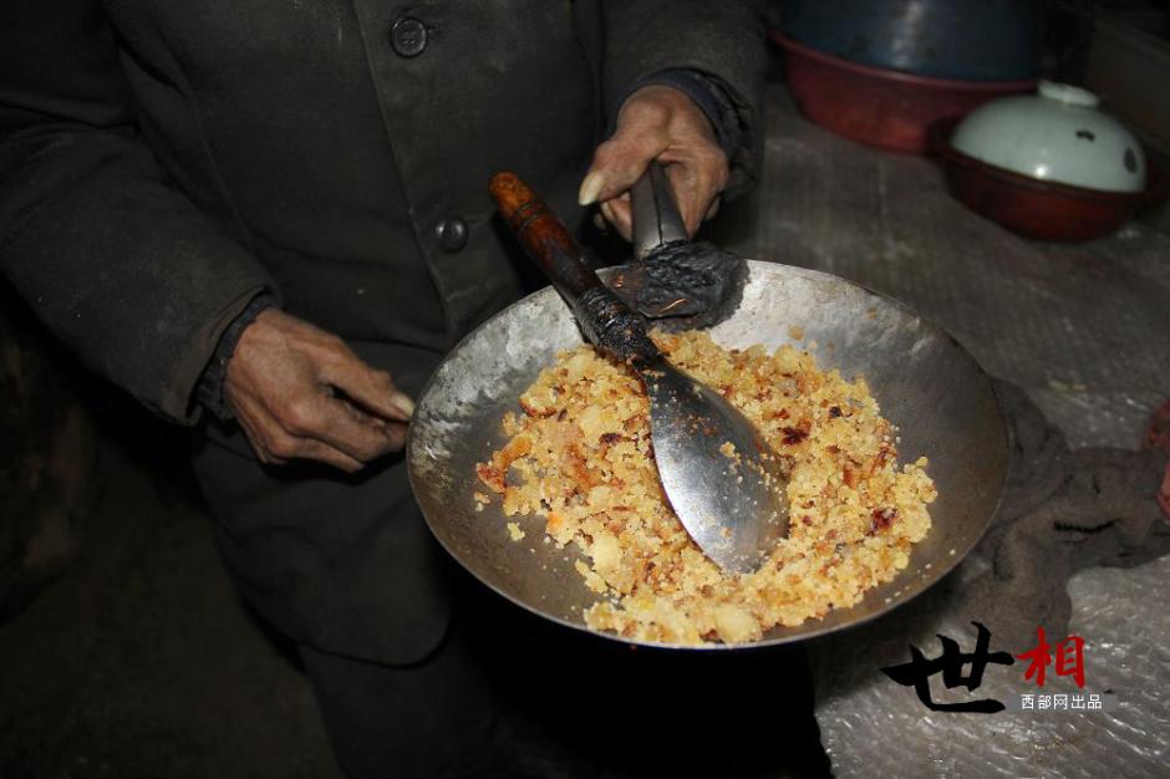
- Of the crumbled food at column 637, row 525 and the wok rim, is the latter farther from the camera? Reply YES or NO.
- NO.
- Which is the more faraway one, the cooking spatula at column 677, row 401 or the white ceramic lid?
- The white ceramic lid.
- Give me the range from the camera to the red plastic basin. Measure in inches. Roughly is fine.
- 51 in.
